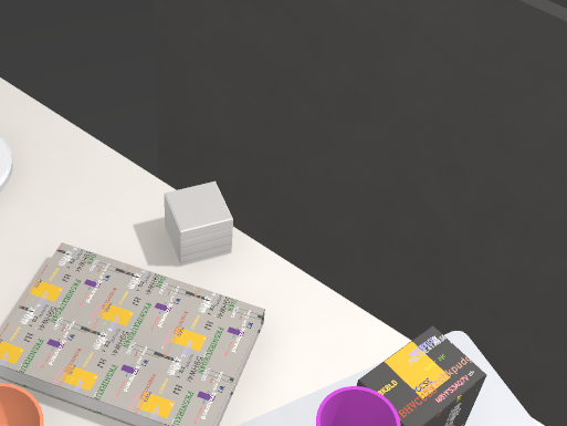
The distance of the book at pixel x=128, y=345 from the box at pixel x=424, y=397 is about 0.27 m.
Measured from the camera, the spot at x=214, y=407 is 0.82 m away.
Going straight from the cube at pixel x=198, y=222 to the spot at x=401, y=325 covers 0.58 m.
